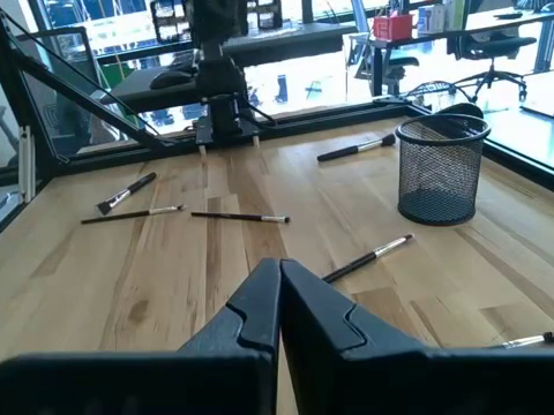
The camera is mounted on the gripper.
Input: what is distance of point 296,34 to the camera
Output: About 110.6 centimeters
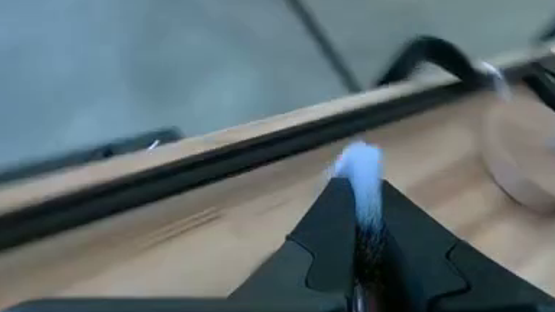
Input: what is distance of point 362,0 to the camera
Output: About 202.5 centimeters
